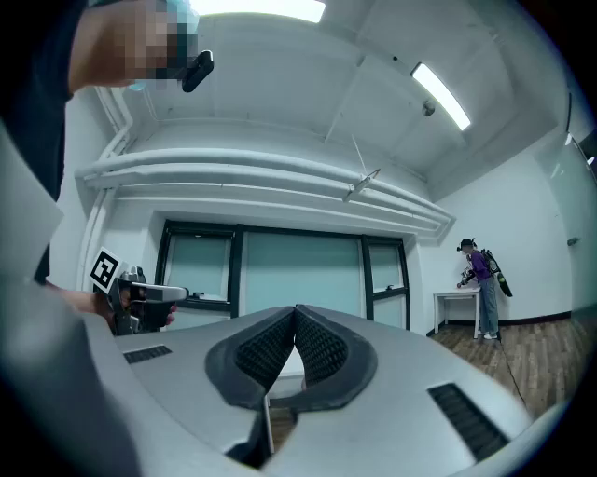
Operator: At what distance from the camera does the spot at pixel (287, 227) appear, in feet? No need to be exact.
Robot: approx. 6 feet
Operator: Can you tell how far the spot at pixel (239, 230) is from the camera, in feet? No need to be exact.
Robot: approx. 5 feet
Operator: Quick one: depth of the spot at pixel (340, 142), in feet? No need to be exact.
Robot: approx. 7 feet
Operator: Depth ordering question: the spot at pixel (231, 213) in front of the spot at pixel (335, 238) relative to the camera? (yes/no)
Robot: yes
Operator: What's the distance to the spot at pixel (350, 261) from the camera position, in feet? No need to be exact.
Robot: approx. 6 feet
